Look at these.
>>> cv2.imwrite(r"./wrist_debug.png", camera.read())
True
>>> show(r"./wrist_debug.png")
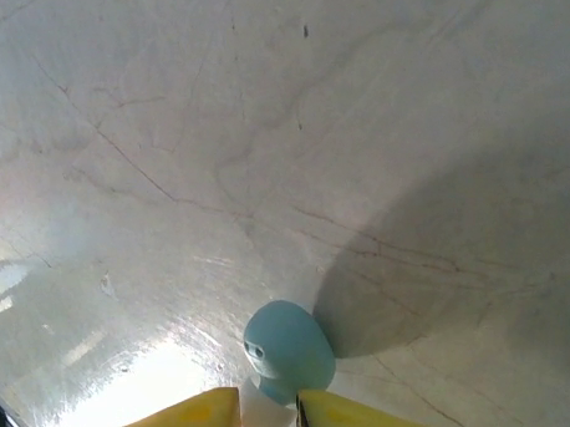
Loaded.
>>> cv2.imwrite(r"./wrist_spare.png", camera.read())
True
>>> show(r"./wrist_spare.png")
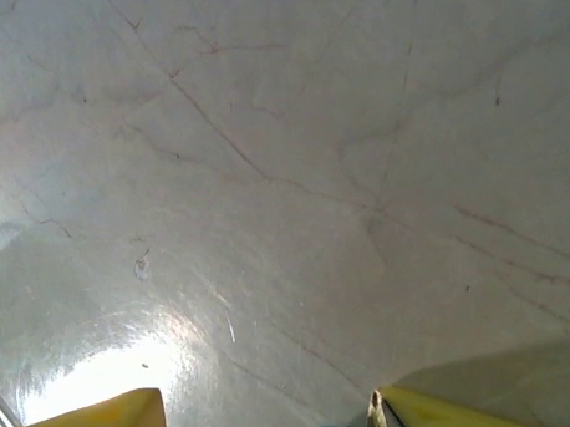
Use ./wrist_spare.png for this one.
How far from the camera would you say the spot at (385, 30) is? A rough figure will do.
Roughly 7 cm
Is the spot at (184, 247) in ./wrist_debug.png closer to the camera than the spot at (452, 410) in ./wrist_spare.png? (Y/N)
N
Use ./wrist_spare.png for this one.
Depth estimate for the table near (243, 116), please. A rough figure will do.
Roughly 9 cm
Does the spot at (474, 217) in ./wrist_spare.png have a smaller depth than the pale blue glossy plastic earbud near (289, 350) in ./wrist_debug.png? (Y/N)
Y
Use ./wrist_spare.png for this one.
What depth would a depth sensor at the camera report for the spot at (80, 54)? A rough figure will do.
Roughly 12 cm
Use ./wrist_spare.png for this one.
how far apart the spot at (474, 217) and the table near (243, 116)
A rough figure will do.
Roughly 5 cm
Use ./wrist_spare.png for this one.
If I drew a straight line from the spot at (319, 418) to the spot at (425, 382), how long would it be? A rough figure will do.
Roughly 3 cm
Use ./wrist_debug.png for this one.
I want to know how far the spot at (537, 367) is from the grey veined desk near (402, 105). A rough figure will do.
Roughly 4 cm
